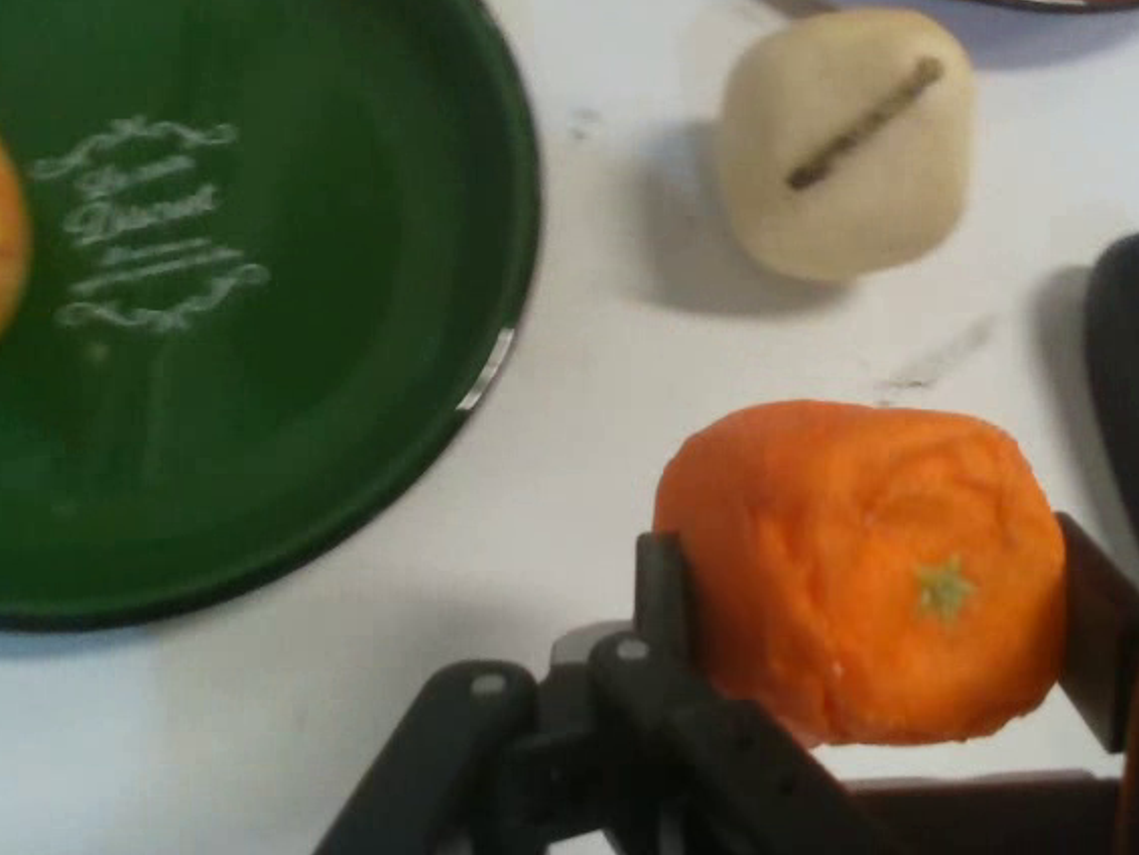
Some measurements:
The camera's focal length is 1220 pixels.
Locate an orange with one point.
(x=863, y=567)
